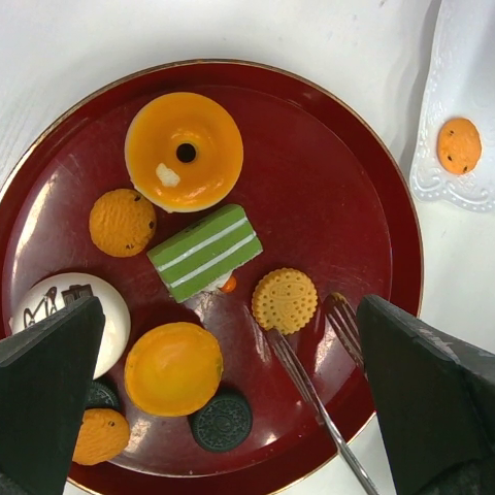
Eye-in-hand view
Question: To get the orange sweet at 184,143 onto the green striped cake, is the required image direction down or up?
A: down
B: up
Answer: A

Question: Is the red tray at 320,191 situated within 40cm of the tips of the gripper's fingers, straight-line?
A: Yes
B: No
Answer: A

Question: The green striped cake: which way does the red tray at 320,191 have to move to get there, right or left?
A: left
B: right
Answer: A

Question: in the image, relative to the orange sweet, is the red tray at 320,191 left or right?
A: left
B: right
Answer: B

